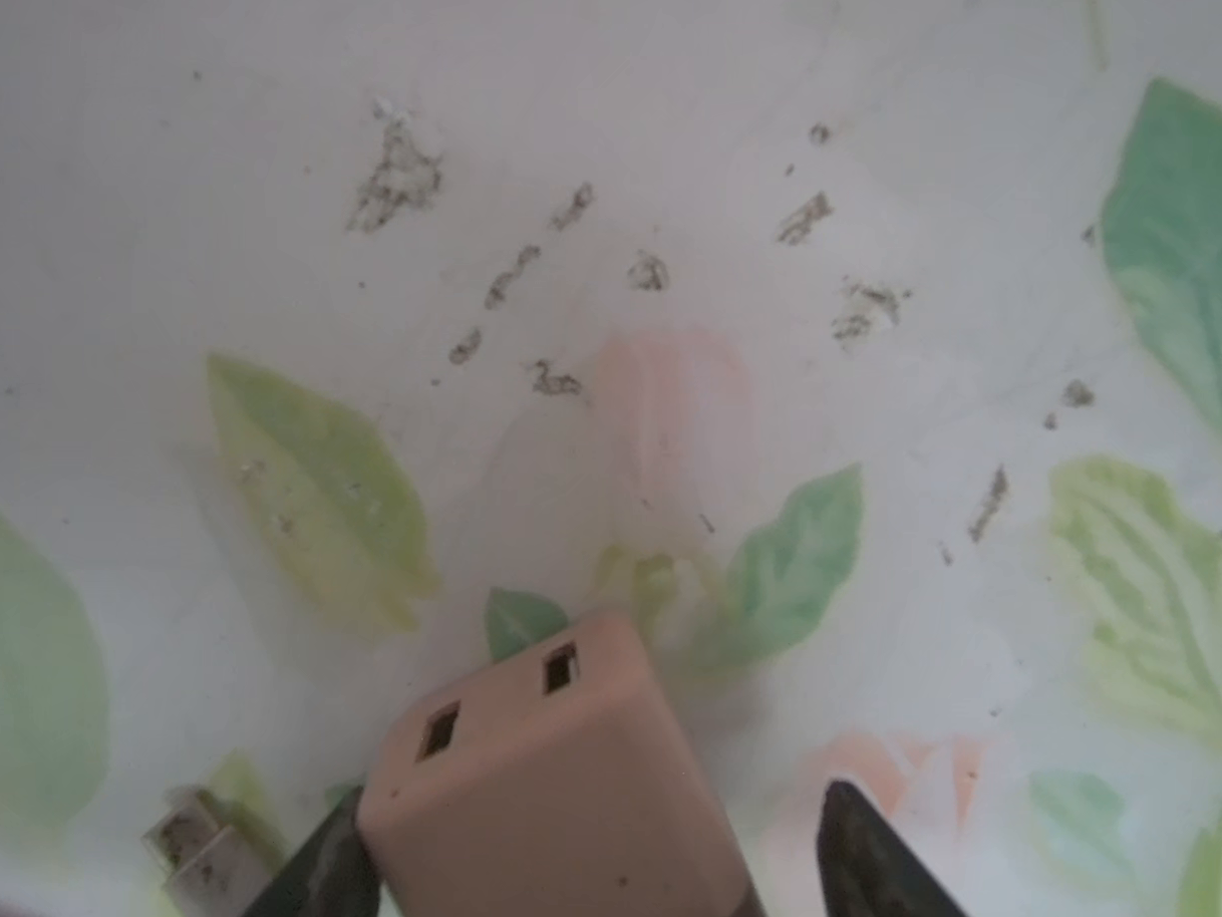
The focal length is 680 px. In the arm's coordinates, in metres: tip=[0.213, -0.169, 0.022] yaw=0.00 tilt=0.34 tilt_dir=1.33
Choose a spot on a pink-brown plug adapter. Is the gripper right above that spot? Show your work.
Pink-brown plug adapter: at (563, 865)
Where the gripper would land: (610, 828)
Error right in the image ≈ -0.007 m
Error up in the image ≈ 0.004 m
Image right, in the arm's axes = (cos(yaw), sin(yaw)) = (cos(0.00), sin(0.00)) = (1.000, 0.000)
Image up, in the arm's axes = (-sin(yaw), cos(yaw)) = (0.000, 1.000)
Move = error right × image right + error up × image up = -0.007 × (1.000, 0.000) + 0.004 × (0.000, 1.000) = (-0.007, 0.004) m
New position = tip + move = (0.213, -0.169) + (-0.007, 0.004) = (0.206, -0.165) m
Length of the move = √((-0.007)² + 0.004²) = 0.008 m
Lined up (within 0.02 m)? 0.008 < 0.02, so yes
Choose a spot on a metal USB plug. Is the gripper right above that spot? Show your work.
Metal USB plug: at (200, 854)
Where the gripper would land: (610, 828)
Error right in the image ≈ -0.061 m
Error up in the image ≈ -0.007 m
Image right, in the arm's axes = (cos(yaw), sin(yaw)) = (cos(0.00), sin(0.00)) = (1.000, 0.000)
Image up, in the arm's axes = (-sin(yaw), cos(yaw)) = (0.000, 1.000)
Move = error right × image right + error up × image up = -0.061 × (1.000, 0.000) + (-0.007) × (0.000, 1.000) = (-0.061, -0.007) m
New position = tip + move = (0.213, -0.169) + (-0.061, -0.007) = (0.152, -0.176) m
Length of the move = √((-0.061)² + (-0.007)²) = 0.061 m
Lined up (within 0.02 m)? 0.061 ≥ 0.02, so no
